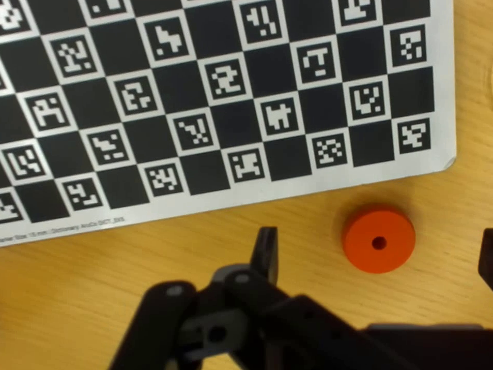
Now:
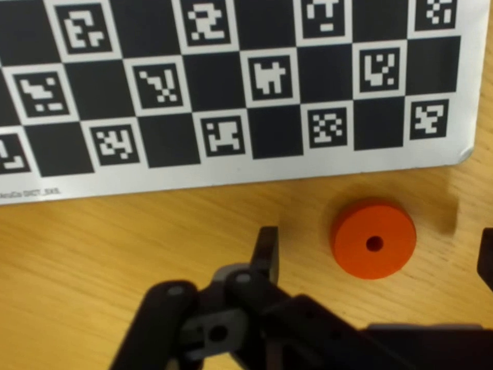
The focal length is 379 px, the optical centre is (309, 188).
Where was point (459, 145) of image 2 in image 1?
[443, 155]
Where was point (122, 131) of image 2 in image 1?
[169, 169]
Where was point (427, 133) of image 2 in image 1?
[414, 147]
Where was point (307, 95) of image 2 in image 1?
[310, 126]
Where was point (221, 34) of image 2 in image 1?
[238, 87]
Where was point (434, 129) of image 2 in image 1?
[420, 143]
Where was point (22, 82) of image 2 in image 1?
[93, 139]
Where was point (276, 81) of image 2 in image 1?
[284, 118]
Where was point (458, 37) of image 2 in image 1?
[430, 67]
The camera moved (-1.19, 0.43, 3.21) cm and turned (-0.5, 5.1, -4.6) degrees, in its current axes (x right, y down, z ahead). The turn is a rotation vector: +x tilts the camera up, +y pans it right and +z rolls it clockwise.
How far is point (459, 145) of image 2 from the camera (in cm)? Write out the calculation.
In image 1: (443, 155)
Lens distortion: small
Without the rotation = (443, 155) rotated by (0.5, -5.1, 4.6) degrees = (408, 162)
Disparity in x = 408 - 459 = -51 px
Pixels from centre = 408 - 309 = 99 px
Depth = (focal length · move right - pixels from centre · move ahead) / disparity = (379 · (-1.19) - 99 · 3.21) / (-51) = (-451.01 - 317.79) / (-51) = -768.8 / (-51) = 15.1 cm
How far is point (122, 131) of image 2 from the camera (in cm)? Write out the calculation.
In image 1: (169, 169)
Lens distortion: small
Without the rotation = (169, 169) rotated by (0.5, -5.1, 4.6) degrees = (131, 152)
Disparity in y = 152 - 131 = 21 px
Pixels from centre = 152 - 188 = -36 px
Depth = (focal length · move down - pixels from centre · move ahead) / disparity = (379 · 0.43 - (-36) · 3.21) / 21 = (162.97 - (-115.56)) / 21 = 278.53 / 21 = 13.3 cm
